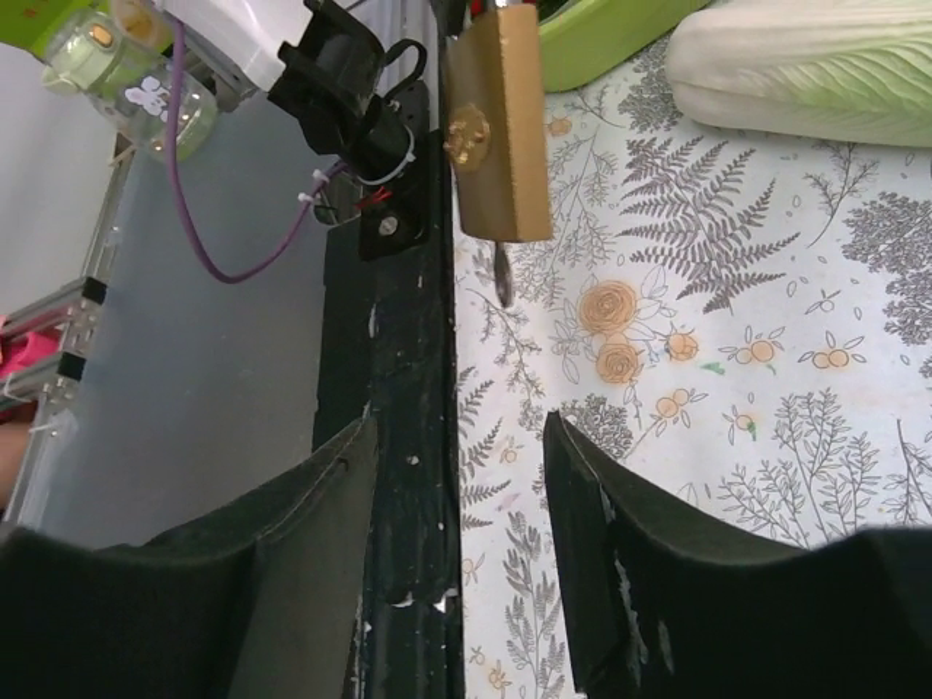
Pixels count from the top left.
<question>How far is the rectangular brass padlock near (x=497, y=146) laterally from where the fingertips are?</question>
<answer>0.3 in right</answer>
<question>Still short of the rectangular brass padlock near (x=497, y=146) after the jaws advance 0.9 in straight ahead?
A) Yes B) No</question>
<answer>A</answer>
